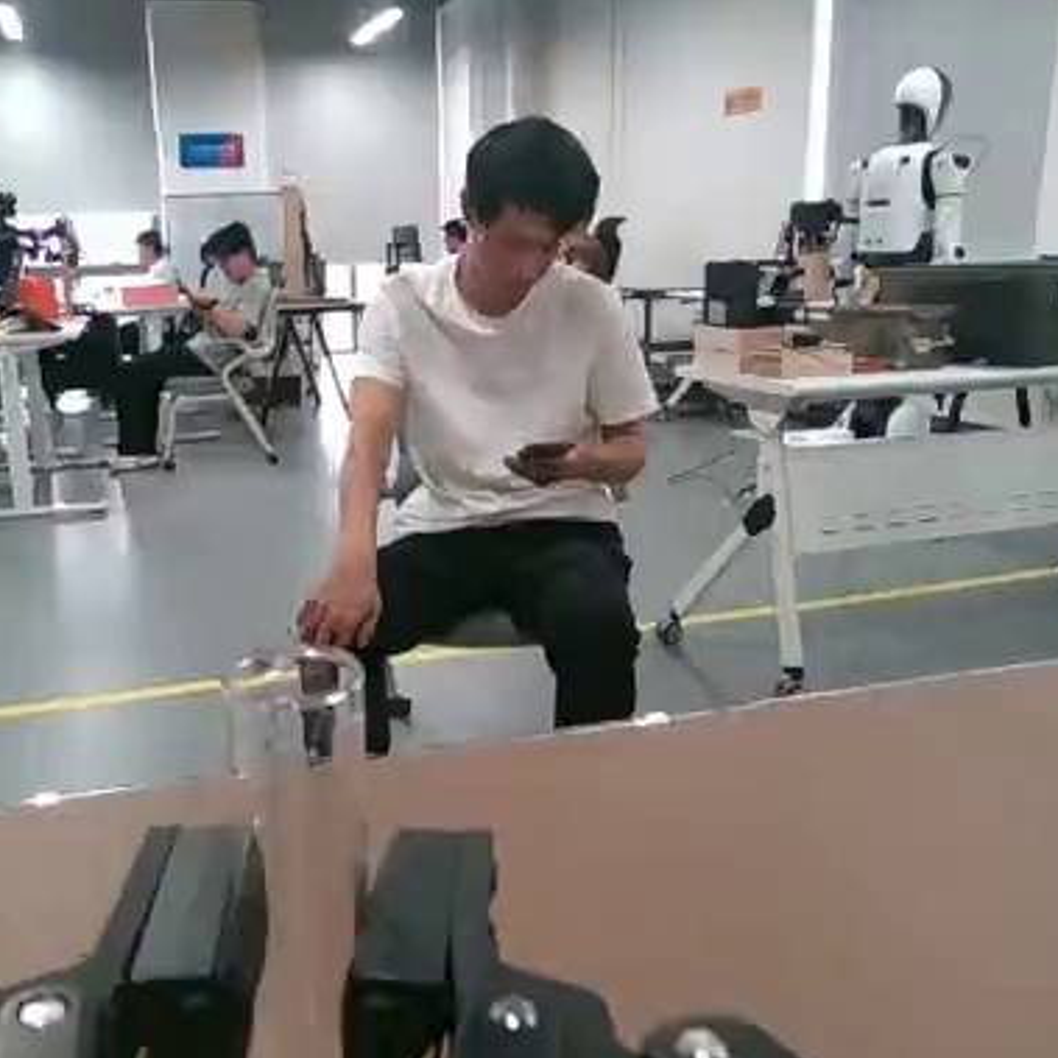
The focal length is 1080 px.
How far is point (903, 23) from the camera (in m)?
4.768
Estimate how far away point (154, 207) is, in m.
6.550
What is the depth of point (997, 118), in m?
4.350
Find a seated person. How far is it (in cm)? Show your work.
Position in the image: (495, 420)
Endpoints: (347, 410), (648, 429)
Size in the image = √((648 - 347)² + (429 - 410)²) = 302 px
Real size ≈ 47.9 cm
Distance = focal length · real size / size in the image = 1080 · 47.9 / 302 = 171.3 cm
